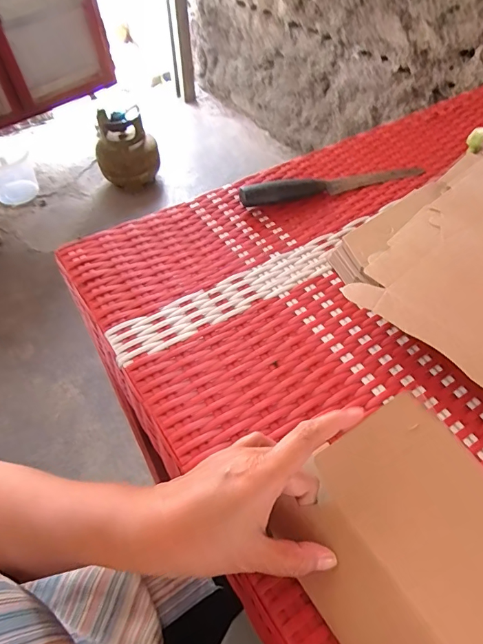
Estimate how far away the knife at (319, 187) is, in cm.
53.2
